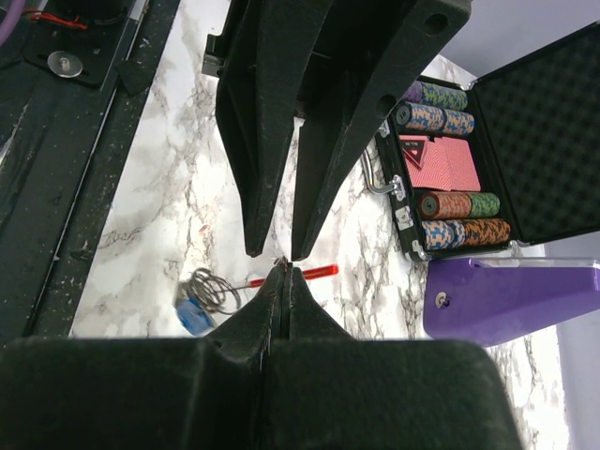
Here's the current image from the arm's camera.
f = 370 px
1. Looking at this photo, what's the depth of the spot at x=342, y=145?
15.0 cm.
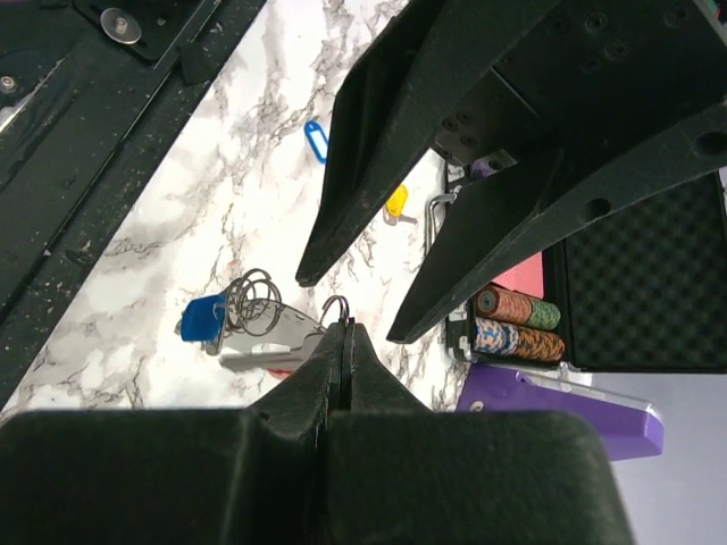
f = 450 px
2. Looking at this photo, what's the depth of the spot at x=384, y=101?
14.7 cm.
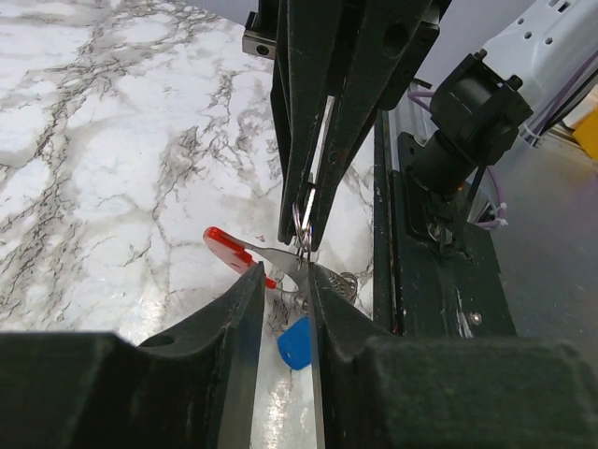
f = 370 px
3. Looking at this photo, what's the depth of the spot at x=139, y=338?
23.3 cm.
